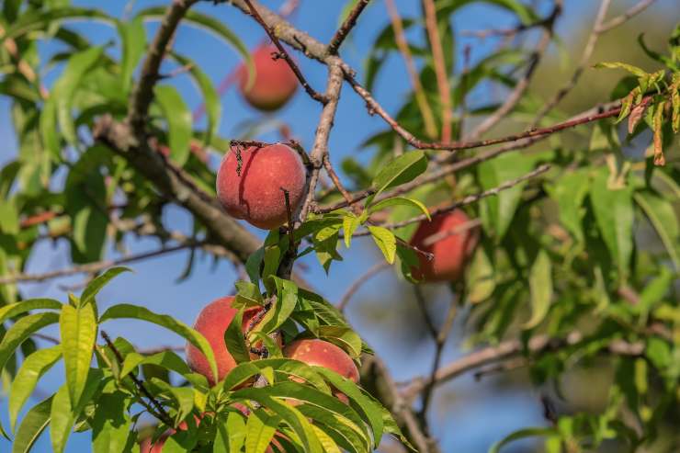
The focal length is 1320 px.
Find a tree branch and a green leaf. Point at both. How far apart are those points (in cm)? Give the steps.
Tree branch: pixel (508, 354), depth ≈ 164.3 cm
Green leaf: pixel (164, 323), depth ≈ 82.4 cm
Offset across the image ≈ 33.5 cm
Depth offset = 164.3 - 82.4 = 81.9 cm
Distance = sqrt(offset across the image^2 + depth offset^2) = sqrt(33.5^2 + 81.9^2) = 88.5 cm
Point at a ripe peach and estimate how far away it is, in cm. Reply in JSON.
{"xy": [261, 184], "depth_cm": 89.2}
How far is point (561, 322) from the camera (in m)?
1.62
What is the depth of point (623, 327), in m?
1.57
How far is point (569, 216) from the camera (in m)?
1.33
